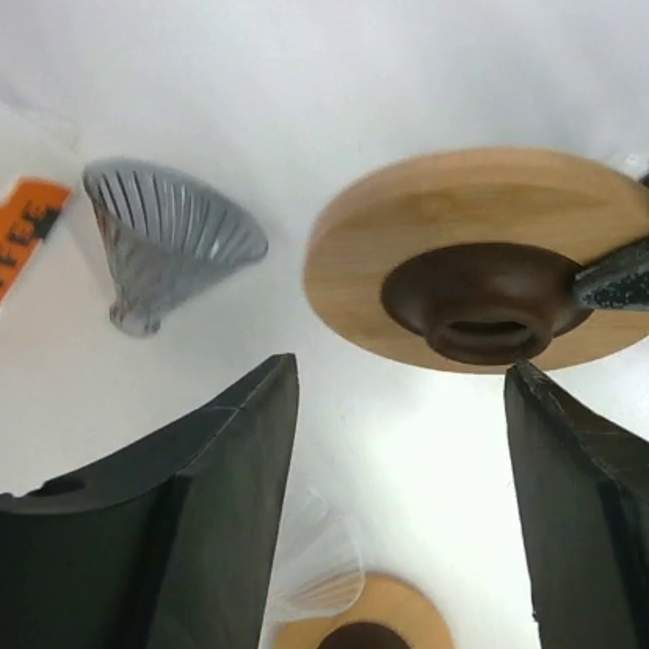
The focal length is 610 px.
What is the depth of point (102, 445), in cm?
39.5
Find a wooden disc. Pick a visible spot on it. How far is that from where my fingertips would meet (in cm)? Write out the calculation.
Where the fingertips would meet: pixel (397, 376), depth ~ 14.9 cm
Wooden disc: pixel (391, 602), depth ~ 38.8 cm
Ahead = object depth - fingertip depth = 38.8 - 14.9 = 23.9 cm
Right of the fingertips ~ -0.3 cm
Down from the fingertips ~ 17.5 cm
Total distance = sqrt(ahead**2 + right**2 + down**2) = sqrt(23.9**2 + (-0.3)**2 + 17.5**2) = 29.6 cm
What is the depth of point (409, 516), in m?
0.401
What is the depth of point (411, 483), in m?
0.403
